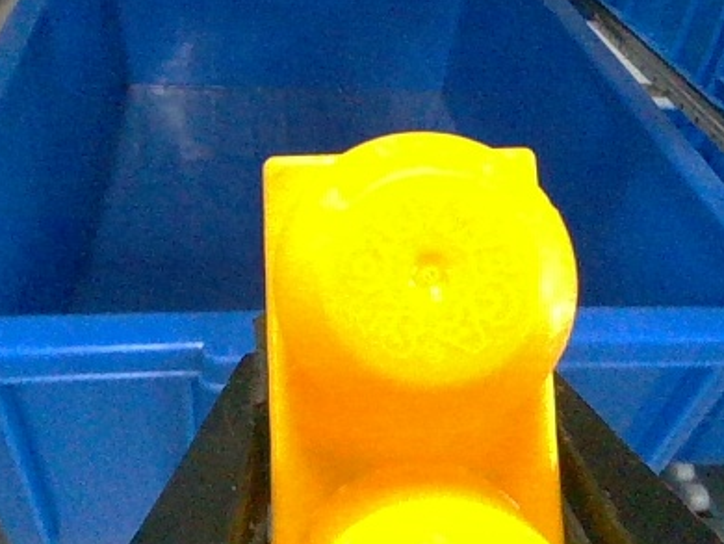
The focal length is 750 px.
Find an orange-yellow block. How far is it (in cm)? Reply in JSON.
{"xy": [422, 266], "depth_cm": 6.5}
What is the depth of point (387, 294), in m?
0.065
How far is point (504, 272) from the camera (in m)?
0.066
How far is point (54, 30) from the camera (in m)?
0.472
